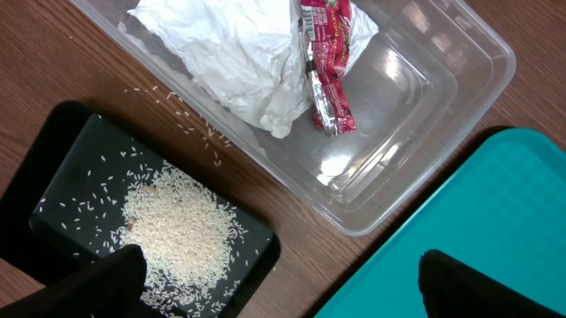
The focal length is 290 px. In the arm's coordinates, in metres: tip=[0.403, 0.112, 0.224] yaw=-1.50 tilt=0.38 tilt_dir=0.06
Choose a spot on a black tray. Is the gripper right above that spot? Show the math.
Black tray: at (80, 137)
Where the gripper would land: (282, 174)
Error right in the image ~ -0.228 m
Error up in the image ~ 0.039 m
Image right, in the arm's axes = (cos(yaw), sin(yaw)) = (cos(-1.50), sin(-1.50)) = (0.071, -0.997)
Image up, in the arm's axes = (-sin(yaw), cos(yaw)) = (0.997, 0.071)
Move = error right * image right + error up * image up = -0.228 * (0.071, -0.997) + 0.039 * (0.997, 0.071) = (0.023, 0.230) m
Target = tip + move = (0.403, 0.112) + (0.023, 0.230) = (0.426, 0.342) m
Length of the move = sqrt(0.023**2 + 0.230**2) = 0.231 m
Lined up (within 0.02 m)? 0.231 >= 0.02, so no
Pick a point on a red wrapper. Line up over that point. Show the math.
Red wrapper: at (327, 13)
Where the gripper would land: (282, 174)
Error right in the image ~ 0.041 m
Error up in the image ~ 0.156 m
Image right, in the arm's axes = (cos(yaw), sin(yaw)) = (cos(-1.50), sin(-1.50)) = (0.071, -0.997)
Image up, in the arm's axes = (-sin(yaw), cos(yaw)) = (0.997, 0.071)
Move = error right * image right + error up * image up = 0.041 * (0.071, -0.997) + 0.156 * (0.997, 0.071) = (0.158, -0.030) m
Target = tip + move = (0.403, 0.112) + (0.158, -0.030) = (0.561, 0.082) m
Length of the move = sqrt(0.158**2 + (-0.030)**2) = 0.161 m
Lined up before moving (within 0.02 m)? 0.161 >= 0.02, so no
